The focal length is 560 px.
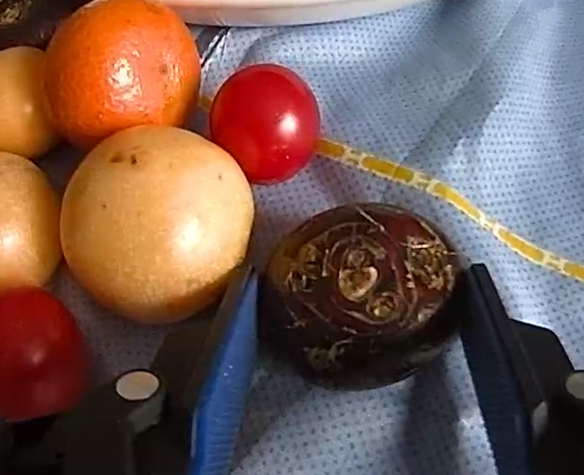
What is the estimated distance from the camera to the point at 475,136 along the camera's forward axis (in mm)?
155

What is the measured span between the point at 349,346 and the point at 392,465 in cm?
3.0

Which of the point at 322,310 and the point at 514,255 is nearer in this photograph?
the point at 322,310

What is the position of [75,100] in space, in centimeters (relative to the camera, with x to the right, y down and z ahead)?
(-5.7, -3.3, 13.4)

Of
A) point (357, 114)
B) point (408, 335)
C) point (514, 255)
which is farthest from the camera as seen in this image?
point (357, 114)

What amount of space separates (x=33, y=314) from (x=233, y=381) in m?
0.048

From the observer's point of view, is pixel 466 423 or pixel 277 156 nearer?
pixel 466 423

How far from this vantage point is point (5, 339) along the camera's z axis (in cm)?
10.9

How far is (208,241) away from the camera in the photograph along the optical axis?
0.380 ft

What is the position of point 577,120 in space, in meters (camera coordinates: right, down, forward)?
(0.091, -0.035, 0.160)

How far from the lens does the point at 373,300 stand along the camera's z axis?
0.358ft

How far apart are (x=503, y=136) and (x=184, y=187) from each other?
9.5cm

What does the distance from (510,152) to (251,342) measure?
9.3cm

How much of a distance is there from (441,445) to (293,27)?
0.137 meters

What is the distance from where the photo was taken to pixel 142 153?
0.381 ft

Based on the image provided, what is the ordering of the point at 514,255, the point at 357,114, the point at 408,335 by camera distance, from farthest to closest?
the point at 357,114
the point at 514,255
the point at 408,335

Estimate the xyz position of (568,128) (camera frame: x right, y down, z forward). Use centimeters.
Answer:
(8.7, -3.3, 15.8)

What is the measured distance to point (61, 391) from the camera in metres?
0.112

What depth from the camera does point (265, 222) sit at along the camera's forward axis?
148 millimetres

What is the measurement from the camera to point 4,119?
144 mm

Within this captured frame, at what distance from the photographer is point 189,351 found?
98mm

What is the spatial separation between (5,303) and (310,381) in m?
0.070

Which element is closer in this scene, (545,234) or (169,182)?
(169,182)
